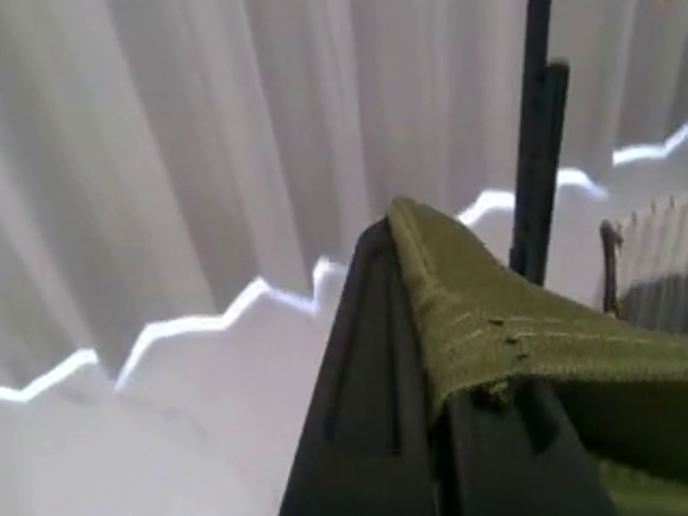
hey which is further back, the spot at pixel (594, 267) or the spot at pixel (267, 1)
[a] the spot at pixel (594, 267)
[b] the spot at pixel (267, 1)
a

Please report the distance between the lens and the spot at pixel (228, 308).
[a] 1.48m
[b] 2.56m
a

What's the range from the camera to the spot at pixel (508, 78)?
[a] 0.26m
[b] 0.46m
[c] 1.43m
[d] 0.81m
c

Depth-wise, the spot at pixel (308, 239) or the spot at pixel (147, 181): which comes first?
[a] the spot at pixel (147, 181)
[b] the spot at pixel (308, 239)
a

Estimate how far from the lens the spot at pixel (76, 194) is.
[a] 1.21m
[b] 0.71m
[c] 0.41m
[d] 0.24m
a

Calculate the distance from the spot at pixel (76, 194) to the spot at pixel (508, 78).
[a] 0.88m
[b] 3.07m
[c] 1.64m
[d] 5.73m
a

